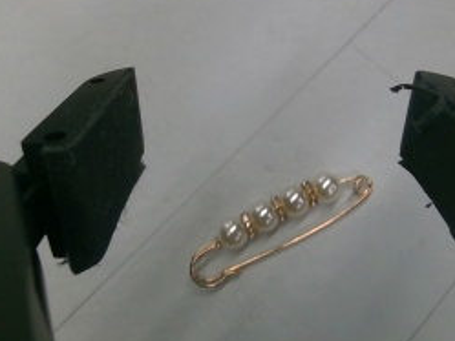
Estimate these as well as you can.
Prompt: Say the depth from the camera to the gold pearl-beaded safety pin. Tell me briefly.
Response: 0.148 meters, roughly.

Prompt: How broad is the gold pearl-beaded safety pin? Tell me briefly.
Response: 0.018 meters

